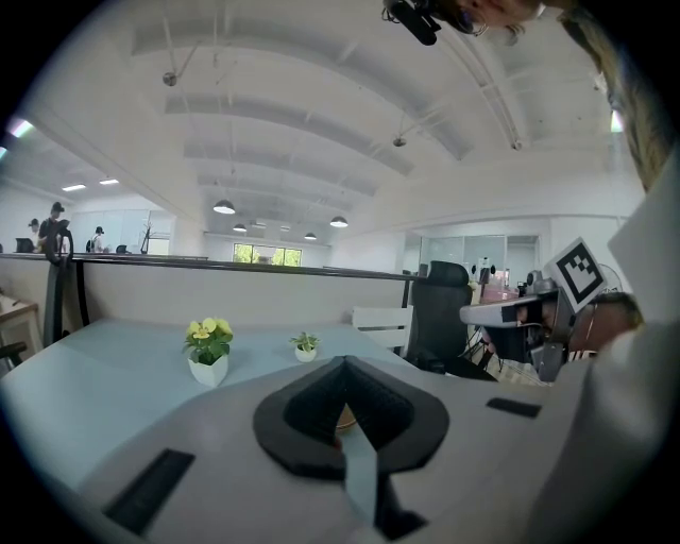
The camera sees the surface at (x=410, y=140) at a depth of 94.7 in.
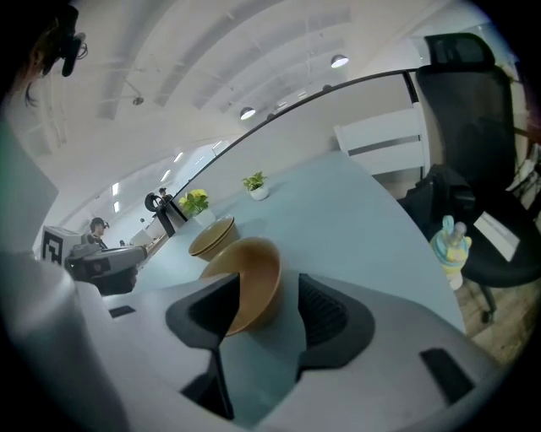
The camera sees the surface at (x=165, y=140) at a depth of 98.4 in.
